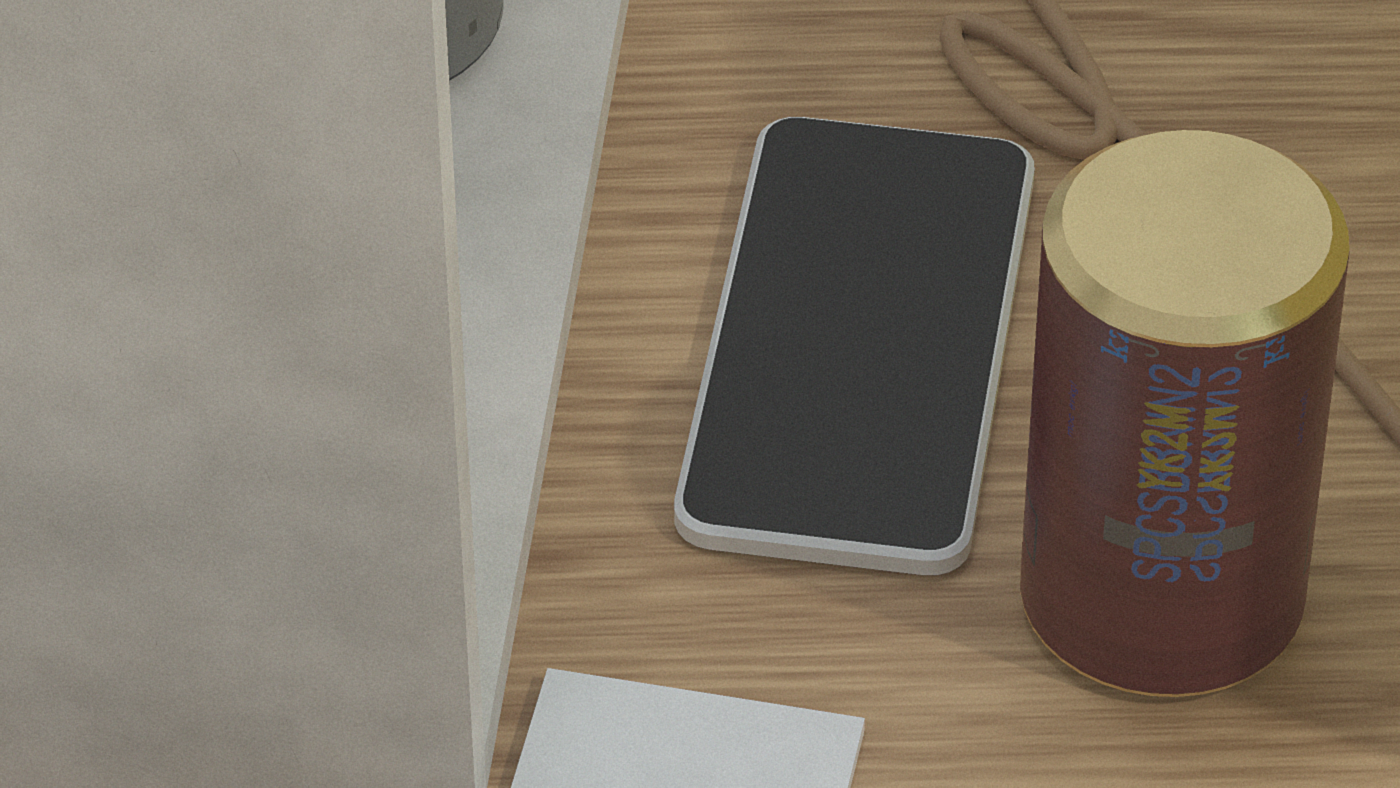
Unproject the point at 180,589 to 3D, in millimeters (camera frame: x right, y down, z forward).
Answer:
(-110, 41, 1061)

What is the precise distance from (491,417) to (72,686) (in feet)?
0.471

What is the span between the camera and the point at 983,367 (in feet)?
3.954

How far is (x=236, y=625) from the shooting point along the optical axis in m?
1.067

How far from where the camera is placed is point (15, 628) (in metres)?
1.076

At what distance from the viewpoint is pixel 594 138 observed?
1.254 m

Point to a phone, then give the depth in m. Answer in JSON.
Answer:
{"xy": [858, 347], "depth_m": 1.210}

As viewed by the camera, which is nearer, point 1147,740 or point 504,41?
point 1147,740

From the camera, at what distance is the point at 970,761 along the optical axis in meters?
1.130

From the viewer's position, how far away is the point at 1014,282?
122.8cm

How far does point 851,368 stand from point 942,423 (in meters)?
0.028

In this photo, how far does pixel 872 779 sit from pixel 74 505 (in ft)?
0.650

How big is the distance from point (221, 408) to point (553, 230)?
22.4 centimetres

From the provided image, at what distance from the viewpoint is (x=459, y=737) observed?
1.086m

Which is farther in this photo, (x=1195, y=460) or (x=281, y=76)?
(x=1195, y=460)

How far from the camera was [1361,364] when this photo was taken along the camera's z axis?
120.9 cm

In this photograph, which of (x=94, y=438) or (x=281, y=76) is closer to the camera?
(x=281, y=76)

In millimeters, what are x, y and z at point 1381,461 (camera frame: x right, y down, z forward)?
(163, 16, 1194)
